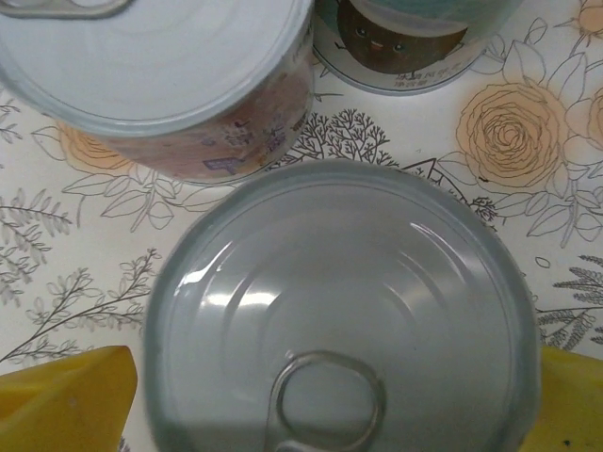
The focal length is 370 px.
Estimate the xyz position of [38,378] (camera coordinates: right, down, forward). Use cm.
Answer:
(-5.4, 3.1, 7.4)

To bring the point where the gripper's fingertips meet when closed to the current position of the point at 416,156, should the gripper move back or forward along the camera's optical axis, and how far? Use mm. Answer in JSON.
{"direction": "forward", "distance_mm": 37}

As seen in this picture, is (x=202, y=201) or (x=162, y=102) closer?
(x=162, y=102)

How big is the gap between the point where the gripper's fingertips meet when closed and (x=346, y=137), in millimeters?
78

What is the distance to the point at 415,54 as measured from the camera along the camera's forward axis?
0.106 m

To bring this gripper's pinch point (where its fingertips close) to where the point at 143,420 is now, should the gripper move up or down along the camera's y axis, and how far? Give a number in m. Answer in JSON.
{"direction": "down", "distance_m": 0.033}

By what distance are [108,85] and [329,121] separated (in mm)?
77

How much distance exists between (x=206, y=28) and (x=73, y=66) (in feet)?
0.093

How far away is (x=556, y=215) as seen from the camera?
0.129 m

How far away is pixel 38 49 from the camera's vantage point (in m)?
0.074

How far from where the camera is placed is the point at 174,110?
74mm

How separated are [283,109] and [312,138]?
0.036m

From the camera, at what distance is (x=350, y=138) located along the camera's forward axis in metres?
0.132

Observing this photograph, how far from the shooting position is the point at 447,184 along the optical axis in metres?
0.130

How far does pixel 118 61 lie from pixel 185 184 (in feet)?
0.203

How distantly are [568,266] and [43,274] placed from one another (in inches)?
7.36

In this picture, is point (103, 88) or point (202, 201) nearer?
point (103, 88)

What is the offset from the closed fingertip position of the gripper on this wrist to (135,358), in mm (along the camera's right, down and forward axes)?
(-62, 12, 35)

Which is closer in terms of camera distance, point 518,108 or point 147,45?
point 147,45

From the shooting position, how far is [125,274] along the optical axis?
131 mm

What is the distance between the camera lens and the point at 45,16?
74 mm

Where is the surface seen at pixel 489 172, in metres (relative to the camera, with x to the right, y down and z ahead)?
(0.066, -0.019, 0.130)

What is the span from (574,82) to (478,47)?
0.046m

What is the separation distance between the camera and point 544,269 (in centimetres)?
12.7

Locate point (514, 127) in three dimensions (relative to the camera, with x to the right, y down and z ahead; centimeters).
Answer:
(7.6, -3.6, 13.1)
